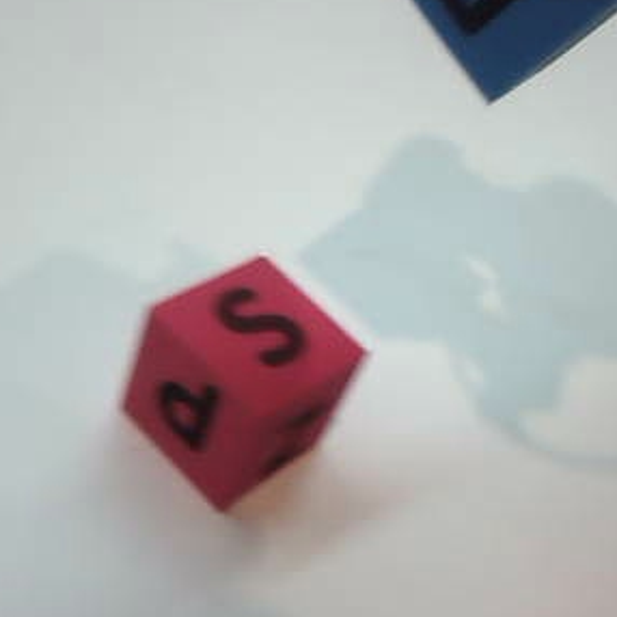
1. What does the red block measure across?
7.0 centimeters.
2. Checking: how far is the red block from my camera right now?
29.7 centimeters.
